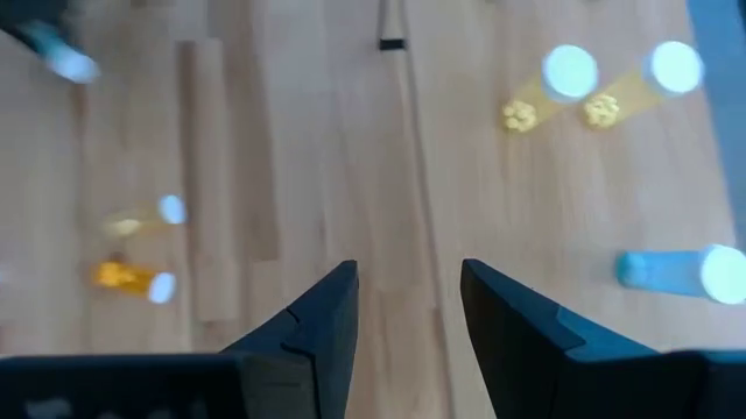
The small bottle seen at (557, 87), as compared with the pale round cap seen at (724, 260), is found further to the left in the image.
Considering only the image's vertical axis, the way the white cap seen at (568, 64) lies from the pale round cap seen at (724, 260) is up.
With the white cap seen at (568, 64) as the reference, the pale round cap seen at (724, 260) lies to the right in the picture.
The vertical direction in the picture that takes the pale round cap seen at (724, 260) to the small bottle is up.
